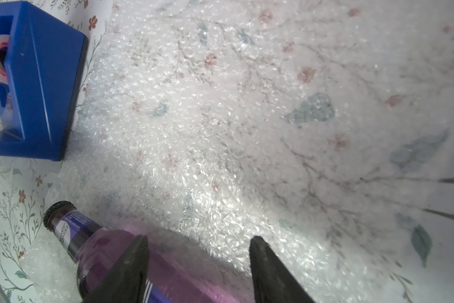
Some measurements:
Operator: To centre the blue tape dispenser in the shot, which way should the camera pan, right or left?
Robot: left
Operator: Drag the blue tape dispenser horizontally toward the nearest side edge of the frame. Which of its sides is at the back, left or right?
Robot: right
